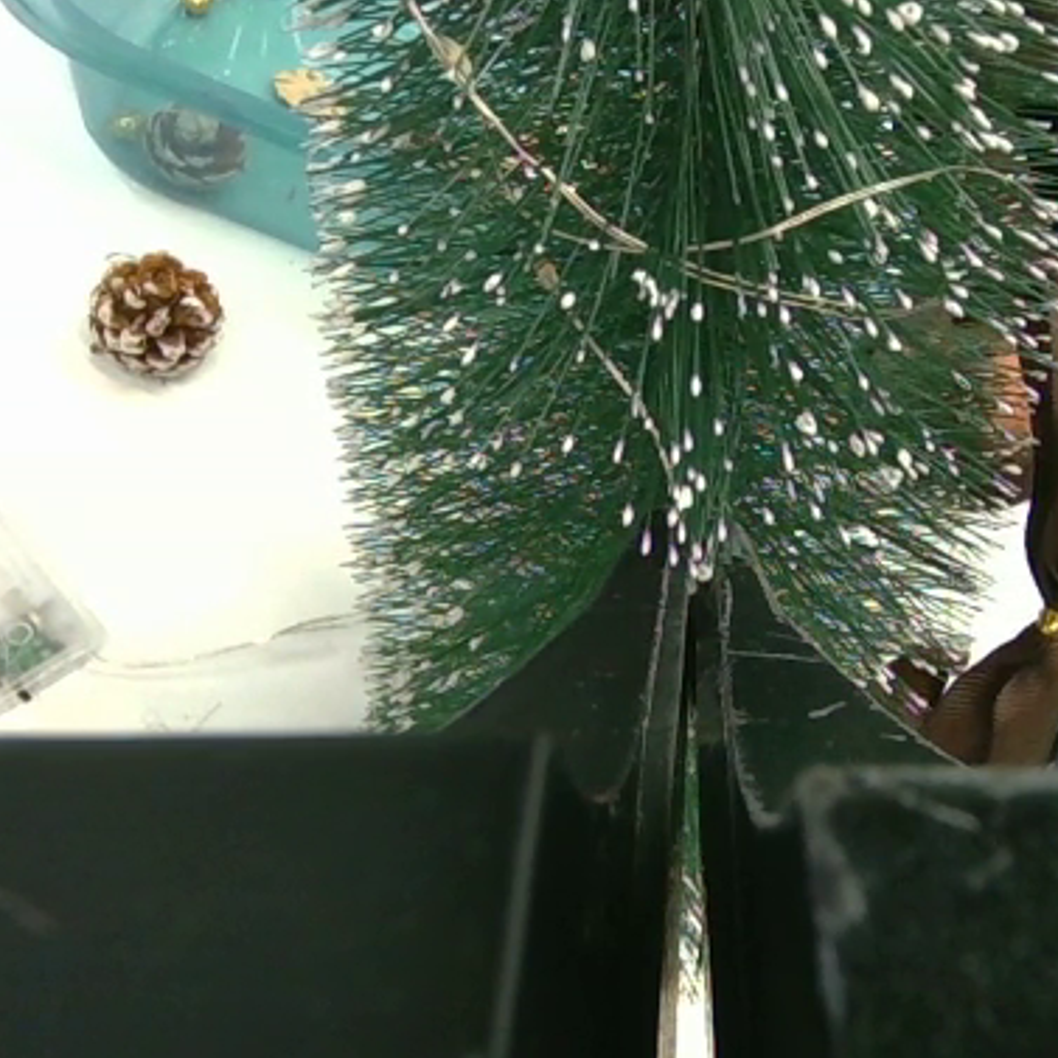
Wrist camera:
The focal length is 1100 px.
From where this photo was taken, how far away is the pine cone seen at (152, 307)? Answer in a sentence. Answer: The range from the camera to the pine cone seen at (152, 307) is 0.38 metres.
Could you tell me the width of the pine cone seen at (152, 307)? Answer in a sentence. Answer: A grasp on the pine cone seen at (152, 307) requires a jaw opening of about 0.04 metres.
